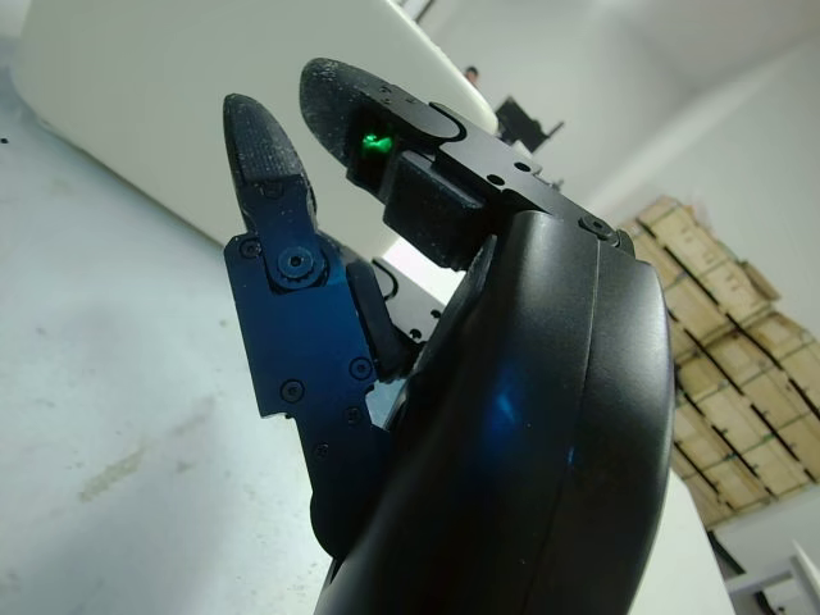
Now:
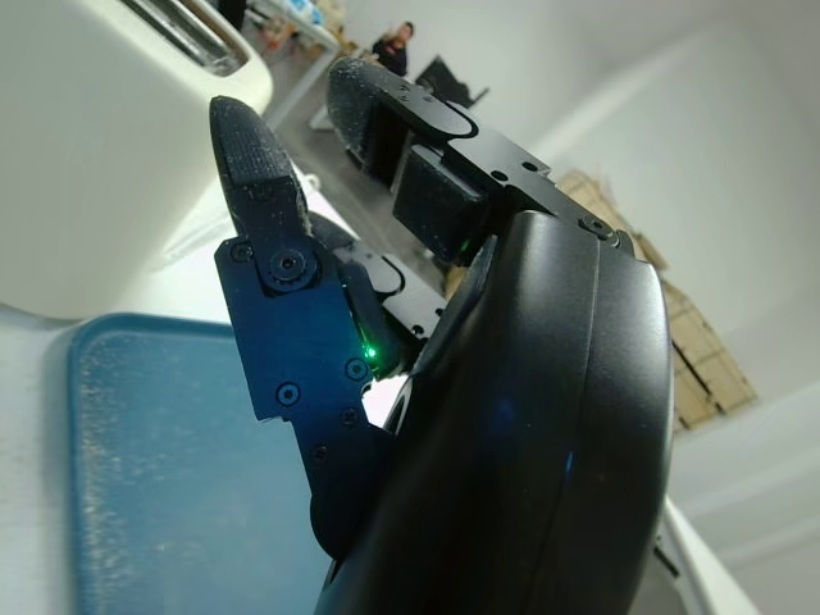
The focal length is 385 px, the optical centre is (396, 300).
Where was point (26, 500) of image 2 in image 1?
hidden
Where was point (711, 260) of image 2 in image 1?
out of view
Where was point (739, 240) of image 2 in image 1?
out of view
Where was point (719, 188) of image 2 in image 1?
out of view
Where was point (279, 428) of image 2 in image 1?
hidden
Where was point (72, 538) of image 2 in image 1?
hidden
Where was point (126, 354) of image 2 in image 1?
hidden
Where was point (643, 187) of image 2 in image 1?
[742, 211]
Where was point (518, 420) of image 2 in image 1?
on the gripper
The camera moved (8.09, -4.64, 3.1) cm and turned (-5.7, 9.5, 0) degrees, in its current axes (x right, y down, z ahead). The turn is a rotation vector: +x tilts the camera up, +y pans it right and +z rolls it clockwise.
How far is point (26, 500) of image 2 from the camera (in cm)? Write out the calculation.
Match in image 1: hidden, so can't triangulate
Estimated depth ≈ 16.3 cm
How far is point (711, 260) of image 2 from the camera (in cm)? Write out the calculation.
Match in image 1: out of view, so can't triangulate
Estimated depth ≈ 256.4 cm
